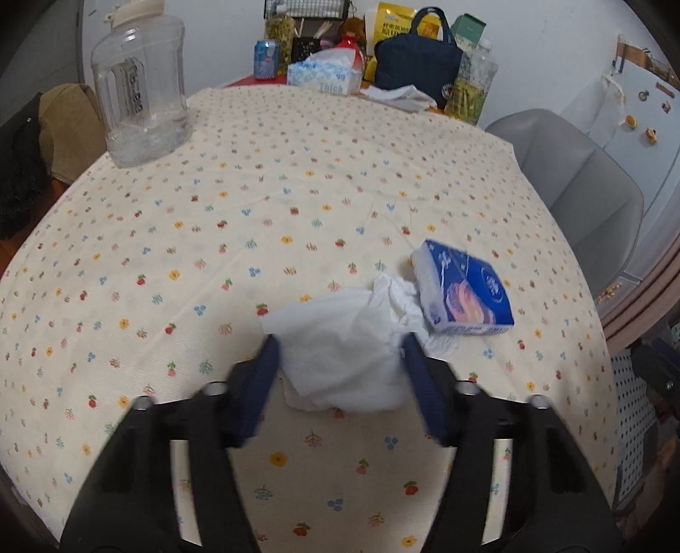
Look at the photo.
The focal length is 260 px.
> Check whether the distance from the camera to the spot at pixel <344, 472> exceeds 3.8 centimeters.
[A] Yes
[B] No
A
> Tell me the distance from the viewpoint to the spot at pixel <311, 314>.
[A] 7 centimeters
[B] 44 centimeters
[C] 24 centimeters
[D] 13 centimeters
D
> Camera distance of the spot at pixel <377, 426>?
[A] 11 centimeters
[B] 19 centimeters
A
> whats closer to the camera the spot at pixel <307, 338> or the spot at pixel <266, 208>
[A] the spot at pixel <266, 208>
[B] the spot at pixel <307, 338>
B
> the camera and the spot at pixel <127, 313> less than 9 centimeters apart?
[A] Yes
[B] No
B
> Give me the range from the camera to the spot at pixel <485, 173>.
[A] 31 centimeters
[B] 14 centimeters
A
> Say how far the spot at pixel <485, 173> is from the spot at pixel <377, 426>.
[A] 11 centimeters
[B] 35 centimeters
[C] 20 centimeters
B
